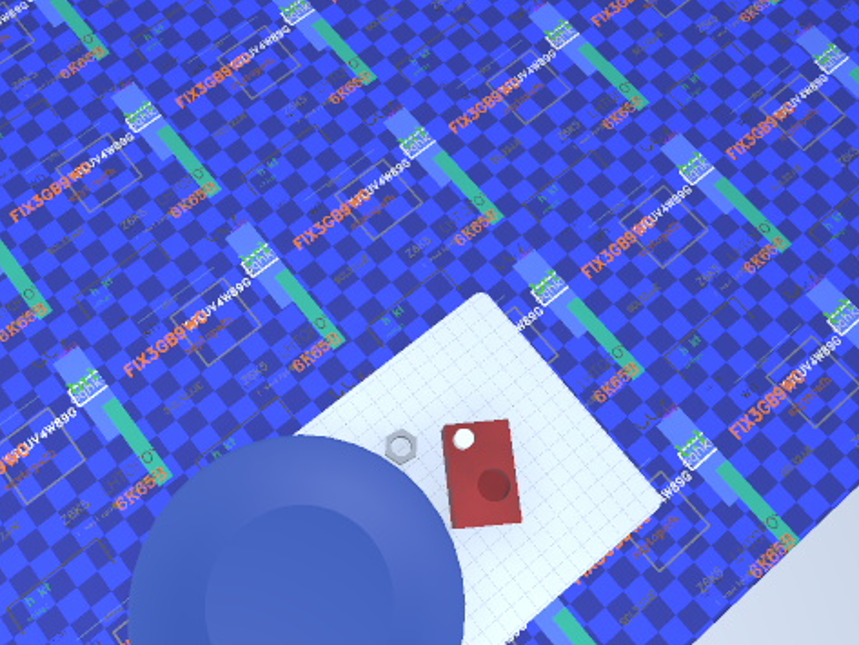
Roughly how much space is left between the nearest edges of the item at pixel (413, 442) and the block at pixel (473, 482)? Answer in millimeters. 21 millimetres
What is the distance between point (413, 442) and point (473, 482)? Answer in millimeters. 64 millimetres
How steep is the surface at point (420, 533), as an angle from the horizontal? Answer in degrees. 23°
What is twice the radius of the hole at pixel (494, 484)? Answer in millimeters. 26 millimetres
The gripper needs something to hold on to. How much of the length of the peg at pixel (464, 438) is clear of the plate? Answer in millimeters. 16 millimetres
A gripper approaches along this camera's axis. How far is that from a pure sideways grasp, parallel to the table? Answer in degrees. 75°
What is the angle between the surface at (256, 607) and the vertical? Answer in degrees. 90°
